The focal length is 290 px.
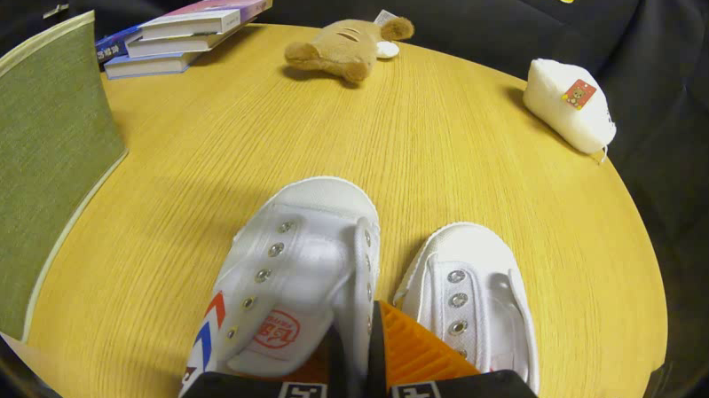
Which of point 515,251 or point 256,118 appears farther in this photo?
point 256,118

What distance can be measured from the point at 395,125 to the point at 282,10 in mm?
516

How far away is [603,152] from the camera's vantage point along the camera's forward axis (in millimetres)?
388

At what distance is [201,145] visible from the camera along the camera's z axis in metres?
0.26

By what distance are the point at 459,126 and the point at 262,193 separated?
0.25m

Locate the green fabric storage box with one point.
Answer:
[20,175]

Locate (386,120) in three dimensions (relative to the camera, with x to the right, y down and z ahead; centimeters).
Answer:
(3.6, -10.4, 32.2)

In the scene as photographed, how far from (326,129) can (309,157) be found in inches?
1.99

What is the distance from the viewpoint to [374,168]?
0.872 feet

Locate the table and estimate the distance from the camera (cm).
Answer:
(424, 130), 31.9 cm

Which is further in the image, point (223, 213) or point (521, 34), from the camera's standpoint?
point (521, 34)

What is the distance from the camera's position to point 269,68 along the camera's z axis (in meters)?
0.38

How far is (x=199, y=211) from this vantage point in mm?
209

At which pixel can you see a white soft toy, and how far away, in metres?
(571, 104), 0.314 metres

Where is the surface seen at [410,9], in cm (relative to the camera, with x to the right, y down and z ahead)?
(12.4, -49.5, 52.0)

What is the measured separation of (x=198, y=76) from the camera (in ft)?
1.14

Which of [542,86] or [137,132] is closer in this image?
[137,132]

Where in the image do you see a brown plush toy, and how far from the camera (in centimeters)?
[344,49], 33.4 centimeters

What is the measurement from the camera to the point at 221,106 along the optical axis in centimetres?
30.3

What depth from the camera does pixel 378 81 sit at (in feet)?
1.27

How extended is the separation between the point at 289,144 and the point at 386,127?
0.361 ft
